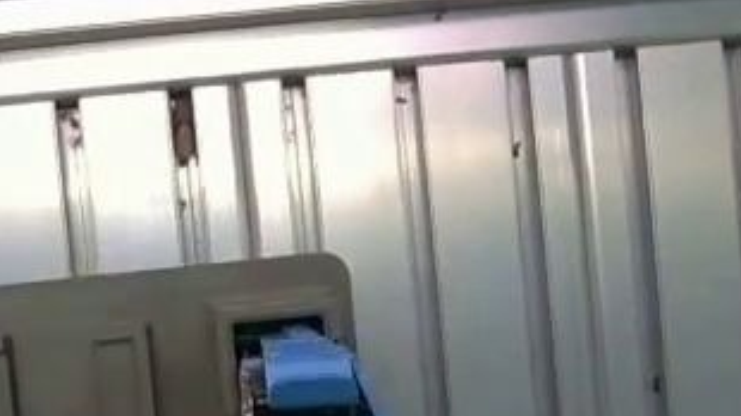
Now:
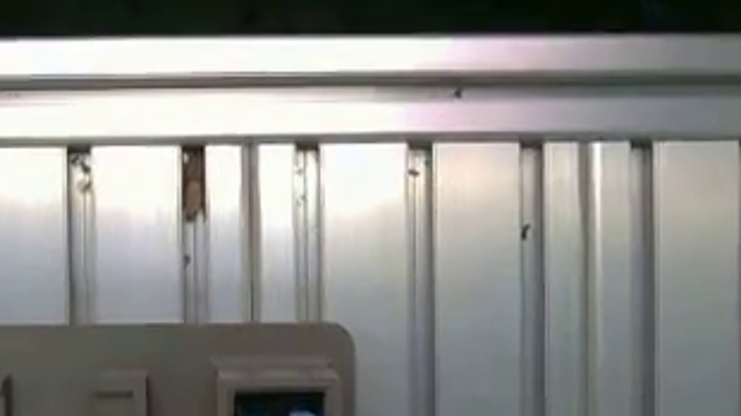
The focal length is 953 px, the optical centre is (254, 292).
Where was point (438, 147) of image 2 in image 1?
[423, 71]
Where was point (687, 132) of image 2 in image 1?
[669, 36]
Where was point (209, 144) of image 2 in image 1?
[195, 87]
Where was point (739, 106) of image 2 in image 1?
[719, 6]
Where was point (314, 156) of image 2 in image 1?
[300, 91]
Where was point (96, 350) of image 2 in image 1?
[94, 299]
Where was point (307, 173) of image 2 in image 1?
[294, 109]
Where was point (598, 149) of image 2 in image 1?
[582, 61]
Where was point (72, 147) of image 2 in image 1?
[60, 101]
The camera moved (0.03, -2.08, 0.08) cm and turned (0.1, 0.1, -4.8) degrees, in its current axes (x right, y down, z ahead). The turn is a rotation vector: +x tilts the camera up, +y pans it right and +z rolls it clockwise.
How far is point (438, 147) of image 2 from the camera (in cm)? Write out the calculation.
Same point in image 1: (423, 71)
Lens distortion: small
Corrected for the turn = (423, 71) rotated by (-0.1, -0.1, 4.8) degrees = (439, 88)
Disparity in y = 88 - 147 = -59 px
Pixels from centre = 88 - 292 = -204 px
Depth = (focal length * move down - pixels from centre * move ahead) / disparity = (953 * (-2.08) - (-204) * 0.08) / (-59) = (-1982.24 - (-16.32)) / (-59) = -1965.92 / (-59) = 33.3 cm
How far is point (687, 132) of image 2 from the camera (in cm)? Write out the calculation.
Same point in image 1: (669, 36)
Lens distortion: small
Corrected for the turn = (669, 36) rotated by (-0.1, -0.1, 4.8) degrees = (687, 73)
Disparity in y = 73 - 132 = -59 px
Pixels from centre = 73 - 292 = -219 px
Depth = (focal length * move down - pixels from centre * move ahead) / disparity = (953 * (-2.08) - (-219) * 0.08) / (-59) = (-1982.24 - (-17.52)) / (-59) = -1964.72 / (-59) = 33.3 cm
